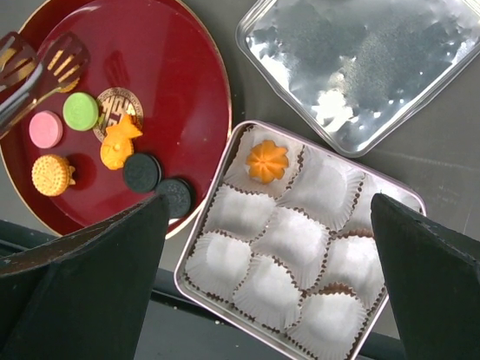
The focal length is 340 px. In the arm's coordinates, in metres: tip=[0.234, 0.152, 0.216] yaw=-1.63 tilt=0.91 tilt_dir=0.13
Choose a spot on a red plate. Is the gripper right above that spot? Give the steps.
Red plate: pixel (153, 51)
Spot straight below the gripper: (316, 178)
Gap right in the image ≈ -0.184 m
Gap up in the image ≈ 0.138 m
Image right, in the arm's axes = (cos(yaw), sin(yaw)) = (cos(-1.63), sin(-1.63)) = (-0.059, -0.998)
Image up, in the arm's axes = (-sin(yaw), cos(yaw)) = (0.998, -0.059)
Move = gap right · image right + gap up · image up = -0.184 · (-0.059, -0.998) + 0.138 · (0.998, -0.059) = (0.149, 0.175) m
Goal = tip + move = (0.234, 0.152) + (0.149, 0.175) = (0.383, 0.327) m
Length of the move = √(0.149² + 0.175²) = 0.230 m
Lined up (within 0.02 m)? 0.230 ≥ 0.02, so no
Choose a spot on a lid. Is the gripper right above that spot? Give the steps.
Lid: pixel (365, 28)
Spot straight below the gripper: (316, 178)
Gap right in the image ≈ 0.047 m
Gap up in the image ≈ 0.145 m
Image right, in the arm's axes = (cos(yaw), sin(yaw)) = (cos(-1.63), sin(-1.63)) = (-0.059, -0.998)
Image up, in the arm's axes = (-sin(yaw), cos(yaw)) = (0.998, -0.059)
Move = gap right · image right + gap up · image up = 0.047 · (-0.059, -0.998) + 0.145 · (0.998, -0.059) = (0.142, -0.055) m
Goal = tip + move = (0.234, 0.152) + (0.142, -0.055) = (0.376, 0.097) m
Length of the move = √(0.142² + (-0.055)²) = 0.152 m
Lined up (within 0.02 m)? 0.152 ≥ 0.02, so no
